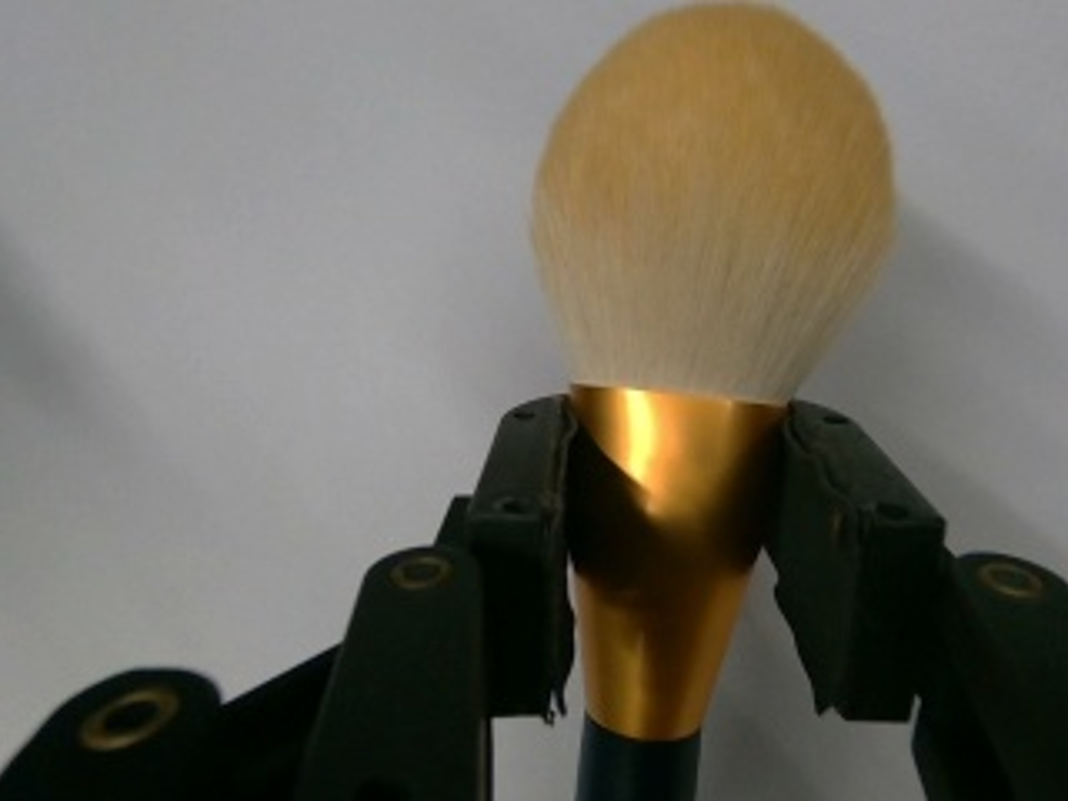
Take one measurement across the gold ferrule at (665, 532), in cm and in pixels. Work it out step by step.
Real size ≈ 3.9 cm
Endpoints: (645, 739), (679, 394)
Apparent size = √((679 - 645)² + (739 - 394)²) = 347 px
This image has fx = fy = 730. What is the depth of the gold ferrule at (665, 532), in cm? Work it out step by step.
Distance from the camera = focal length · real size / apparent size = 730 · 3.9 / 347 = 8.2 cm
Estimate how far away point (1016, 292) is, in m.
0.147
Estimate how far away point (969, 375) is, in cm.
14.4
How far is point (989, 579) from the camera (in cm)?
6.5
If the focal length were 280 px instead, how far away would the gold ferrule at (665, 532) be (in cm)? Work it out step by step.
Distance from the camera = focal length · real size / apparent size = 280 · 3.9 / 347 = 3.1 cm
